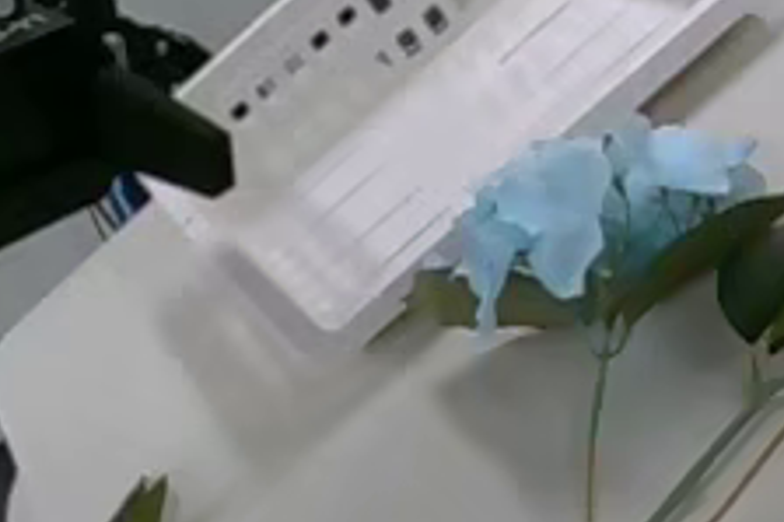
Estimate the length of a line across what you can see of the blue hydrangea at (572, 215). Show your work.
Actual span ≈ 14.7 cm
Opposite edges: (455, 264), (746, 144)
Apparent span = √((746 − 455)² + (264 − 144)²) = 315 px
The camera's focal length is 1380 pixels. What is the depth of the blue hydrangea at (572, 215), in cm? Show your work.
Depth = focal length × actual span / apparent span = 1380 × 14.7 / 315 = 64.4 cm
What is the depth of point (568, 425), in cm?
67.5
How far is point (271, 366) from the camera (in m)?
0.876
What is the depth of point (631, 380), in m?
0.669
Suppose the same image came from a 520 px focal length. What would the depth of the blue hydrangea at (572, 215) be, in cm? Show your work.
Depth = focal length × actual span / apparent span = 520 × 14.7 / 315 = 24.3 cm
